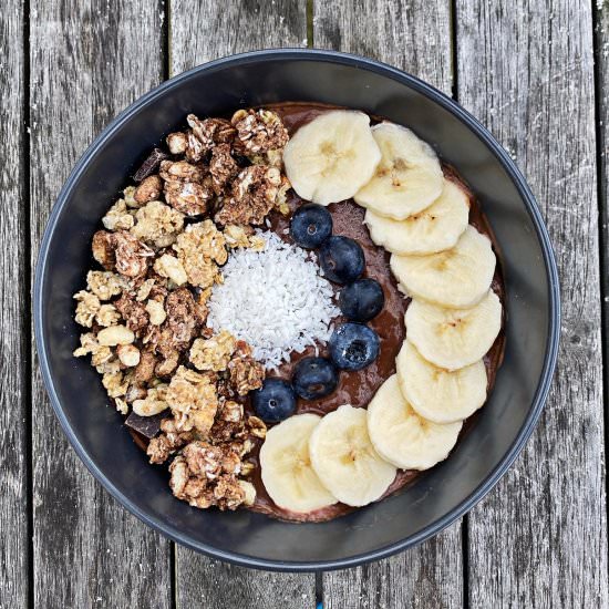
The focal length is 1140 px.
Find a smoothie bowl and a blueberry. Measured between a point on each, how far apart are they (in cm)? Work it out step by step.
Smoothie bowl: at (296, 311), depth ≈ 37.5 cm
Blueberry: at (362, 300), depth ≈ 36.4 cm
Gap in the image plane ≈ 2.2 cm
Depth gap = 37.5 - 36.4 = 1.1 cm
Straight-line distance = √(gap in the image plane² + depth gap²) = √(2.2² + 1.1²) = 2.5 cm
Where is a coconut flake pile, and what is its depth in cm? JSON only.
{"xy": [274, 300], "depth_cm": 37.4}
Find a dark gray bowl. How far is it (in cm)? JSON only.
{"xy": [429, 488], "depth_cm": 37.4}
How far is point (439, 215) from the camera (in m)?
0.37
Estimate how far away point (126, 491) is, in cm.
35.9
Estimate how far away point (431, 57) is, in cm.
38.6
